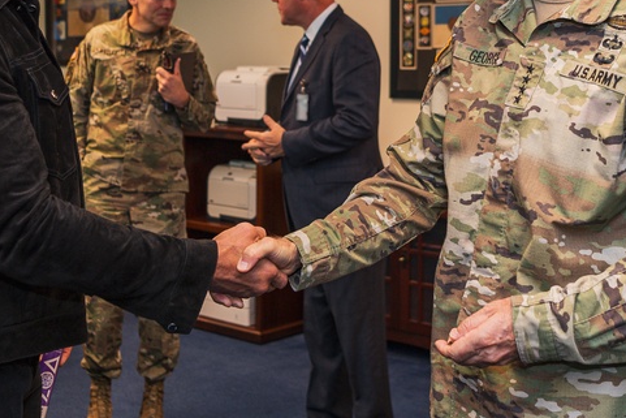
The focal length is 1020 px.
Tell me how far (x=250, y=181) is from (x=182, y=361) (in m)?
1.03

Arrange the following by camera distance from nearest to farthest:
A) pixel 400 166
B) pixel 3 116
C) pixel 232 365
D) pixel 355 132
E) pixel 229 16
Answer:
pixel 3 116
pixel 400 166
pixel 355 132
pixel 232 365
pixel 229 16

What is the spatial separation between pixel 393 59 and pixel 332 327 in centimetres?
275

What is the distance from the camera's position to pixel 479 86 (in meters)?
1.68

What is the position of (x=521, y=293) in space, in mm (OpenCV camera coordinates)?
(319, 128, 1589)

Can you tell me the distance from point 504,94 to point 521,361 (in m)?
0.42

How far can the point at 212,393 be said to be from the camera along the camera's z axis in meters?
4.64

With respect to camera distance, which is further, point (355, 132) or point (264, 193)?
point (264, 193)

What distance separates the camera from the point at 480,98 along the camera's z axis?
1667 mm

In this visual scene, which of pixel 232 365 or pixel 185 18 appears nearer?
pixel 232 365

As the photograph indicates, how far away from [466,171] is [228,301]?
0.64 meters

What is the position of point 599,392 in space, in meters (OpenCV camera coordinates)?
(0.42, 0.27, 1.55)

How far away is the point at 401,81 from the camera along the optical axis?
20.2ft

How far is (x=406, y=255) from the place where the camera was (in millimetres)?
5303

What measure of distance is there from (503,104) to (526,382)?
432 mm

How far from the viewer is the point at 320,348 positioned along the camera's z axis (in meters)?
3.82

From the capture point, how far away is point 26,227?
1.54m

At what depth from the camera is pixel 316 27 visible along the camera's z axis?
390 cm

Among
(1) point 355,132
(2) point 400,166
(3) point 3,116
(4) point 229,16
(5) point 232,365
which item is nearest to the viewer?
(3) point 3,116

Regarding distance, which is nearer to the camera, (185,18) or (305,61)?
(305,61)

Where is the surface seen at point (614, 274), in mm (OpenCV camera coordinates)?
(426, 91, 1462)

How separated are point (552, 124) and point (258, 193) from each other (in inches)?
157

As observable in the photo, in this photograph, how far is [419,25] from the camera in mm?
6024
